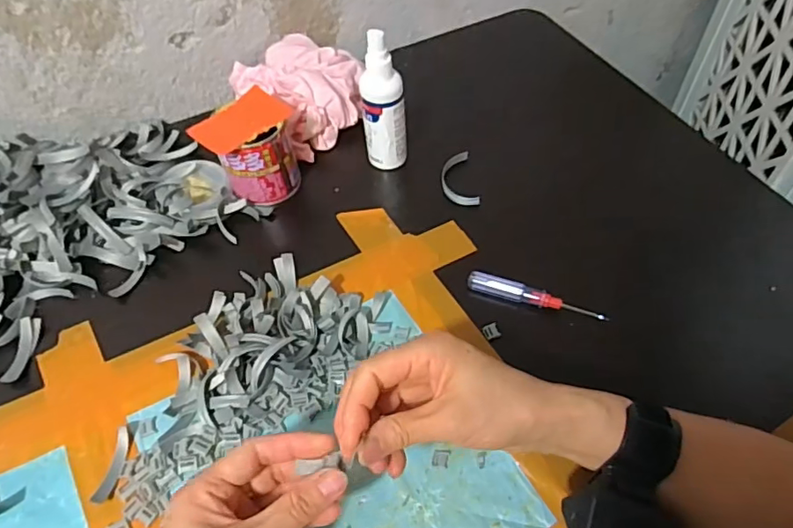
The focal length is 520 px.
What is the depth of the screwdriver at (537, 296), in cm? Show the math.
Edges: (467, 281), (608, 319)
Actual size across the line of sight ≈ 12.6 cm
Size in the image = √((608 - 467)² + (319 - 281)²) = 146 px
Depth = focal length · actual size / size in the image = 520 · 12.6 / 146 = 44.9 cm
